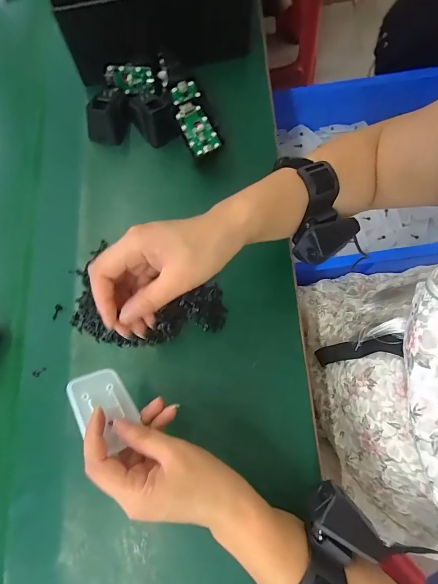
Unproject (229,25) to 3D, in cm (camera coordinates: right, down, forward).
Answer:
(1.2, -32.3, 43.4)

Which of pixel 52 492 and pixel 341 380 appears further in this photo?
pixel 341 380

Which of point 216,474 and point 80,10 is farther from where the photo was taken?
point 80,10

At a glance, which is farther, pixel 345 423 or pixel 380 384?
pixel 345 423

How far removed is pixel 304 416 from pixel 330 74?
5.691ft

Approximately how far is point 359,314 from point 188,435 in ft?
0.855

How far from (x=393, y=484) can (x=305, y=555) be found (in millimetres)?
175

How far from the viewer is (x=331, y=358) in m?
0.404

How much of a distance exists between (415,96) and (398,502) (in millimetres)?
737

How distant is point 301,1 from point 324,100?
2.467 feet

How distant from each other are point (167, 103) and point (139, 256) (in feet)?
0.831

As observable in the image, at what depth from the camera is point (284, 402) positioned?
0.312 m

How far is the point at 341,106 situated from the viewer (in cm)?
70.4

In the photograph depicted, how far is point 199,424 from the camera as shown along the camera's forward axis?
0.301 meters

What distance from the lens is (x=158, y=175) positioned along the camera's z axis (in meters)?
0.416

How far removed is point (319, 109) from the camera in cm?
70.5

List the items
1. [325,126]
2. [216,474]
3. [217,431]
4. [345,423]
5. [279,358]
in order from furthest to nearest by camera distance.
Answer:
[325,126]
[345,423]
[279,358]
[217,431]
[216,474]

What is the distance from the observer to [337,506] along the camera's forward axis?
0.224 m

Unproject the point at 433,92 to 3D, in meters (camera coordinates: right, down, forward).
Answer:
(0.422, -0.385, 0.684)

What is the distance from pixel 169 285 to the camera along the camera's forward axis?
247 millimetres

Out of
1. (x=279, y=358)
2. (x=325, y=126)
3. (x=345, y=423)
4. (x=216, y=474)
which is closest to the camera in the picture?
(x=216, y=474)

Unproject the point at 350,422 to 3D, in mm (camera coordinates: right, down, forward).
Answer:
(156, 157, 369)

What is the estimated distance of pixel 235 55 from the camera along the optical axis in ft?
1.523
